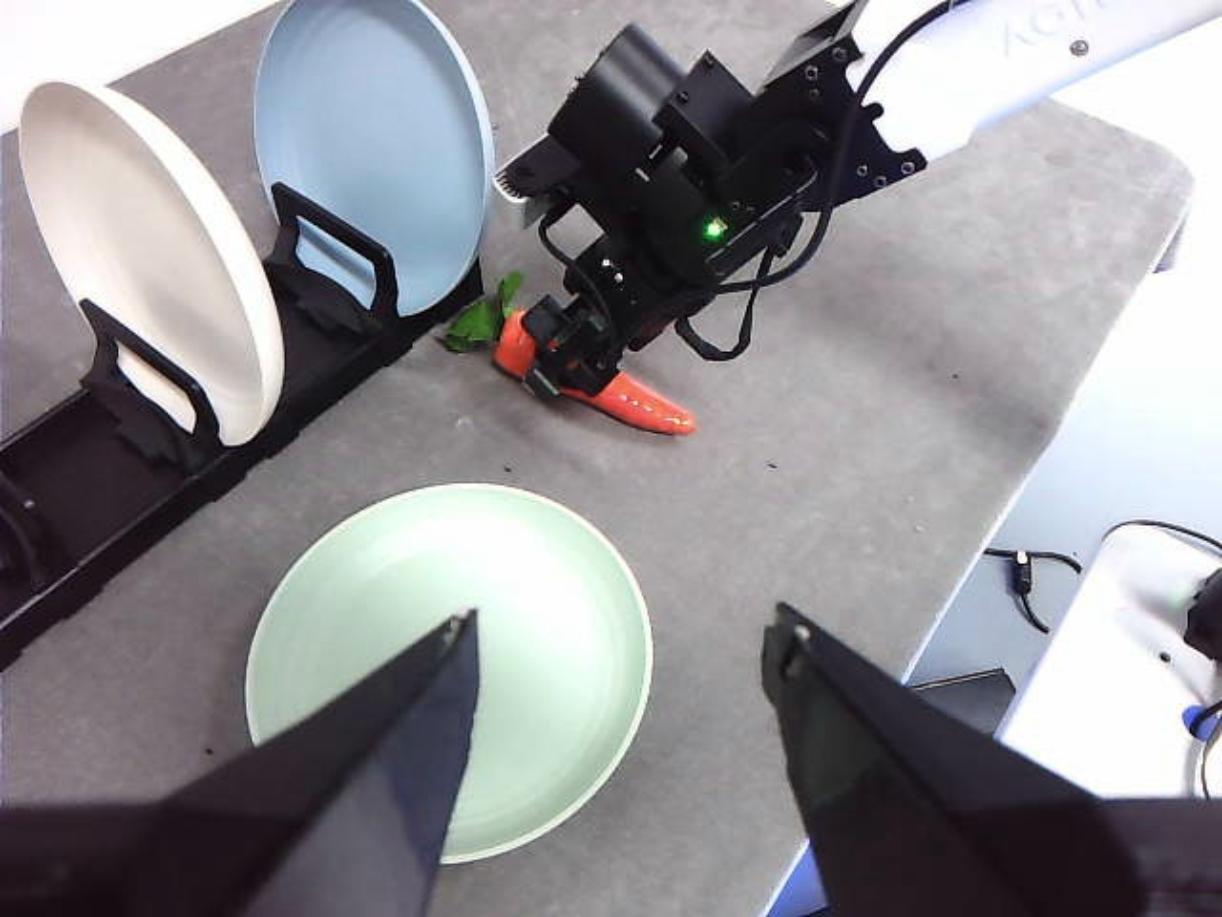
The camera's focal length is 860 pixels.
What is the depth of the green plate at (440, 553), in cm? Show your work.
Physical size ≈ 20.0 cm
Opposite edges: (302, 555), (620, 758)
Apparent size = √((620 - 302)² + (758 - 555)²) = 377 px
Depth = focal length × physical size / apparent size = 860 × 20.0 / 377 = 45.6 cm
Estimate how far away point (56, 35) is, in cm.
67.1
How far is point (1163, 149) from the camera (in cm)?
77.7
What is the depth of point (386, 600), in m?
0.477
